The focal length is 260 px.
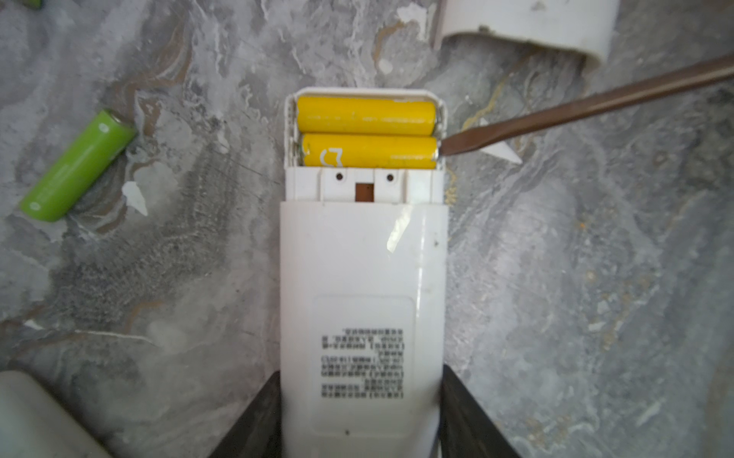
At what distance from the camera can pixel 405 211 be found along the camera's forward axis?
77 mm

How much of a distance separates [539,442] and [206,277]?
140 millimetres

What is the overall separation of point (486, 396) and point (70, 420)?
156 mm

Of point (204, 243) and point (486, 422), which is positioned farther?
point (204, 243)

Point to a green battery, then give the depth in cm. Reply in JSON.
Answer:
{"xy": [77, 166], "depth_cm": 8.6}

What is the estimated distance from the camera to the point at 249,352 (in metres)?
0.098

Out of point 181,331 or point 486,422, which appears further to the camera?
point 181,331

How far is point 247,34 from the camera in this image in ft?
0.298

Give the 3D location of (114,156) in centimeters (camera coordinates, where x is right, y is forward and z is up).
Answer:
(-8.6, 9.1, 2.6)

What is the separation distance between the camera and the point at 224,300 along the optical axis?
0.097 m

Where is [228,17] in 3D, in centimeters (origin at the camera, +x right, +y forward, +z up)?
(-4.6, 9.0, 7.2)

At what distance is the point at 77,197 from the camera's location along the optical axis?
0.091 meters

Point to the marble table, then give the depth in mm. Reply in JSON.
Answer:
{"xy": [595, 278], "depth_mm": 94}

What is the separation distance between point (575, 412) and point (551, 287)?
46 millimetres

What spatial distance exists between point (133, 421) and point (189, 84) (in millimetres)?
122

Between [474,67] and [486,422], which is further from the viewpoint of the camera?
[474,67]

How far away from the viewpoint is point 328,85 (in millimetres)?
91

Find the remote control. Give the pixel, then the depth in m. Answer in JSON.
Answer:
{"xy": [361, 278], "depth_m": 0.078}

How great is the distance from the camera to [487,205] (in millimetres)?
93

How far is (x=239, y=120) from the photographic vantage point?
9.3 centimetres
